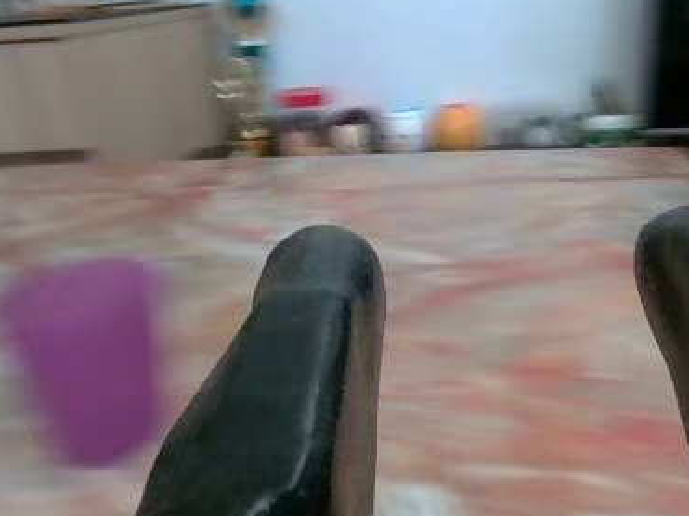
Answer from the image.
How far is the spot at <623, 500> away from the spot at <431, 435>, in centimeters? Just about 9.6cm.
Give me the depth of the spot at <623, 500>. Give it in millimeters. Roughly 290mm.
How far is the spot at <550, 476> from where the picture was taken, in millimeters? Depth: 310mm.
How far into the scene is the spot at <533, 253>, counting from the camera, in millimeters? Around 558mm.
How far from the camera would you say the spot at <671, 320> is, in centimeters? Looks like 9.1cm.
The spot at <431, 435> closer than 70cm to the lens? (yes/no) Yes.
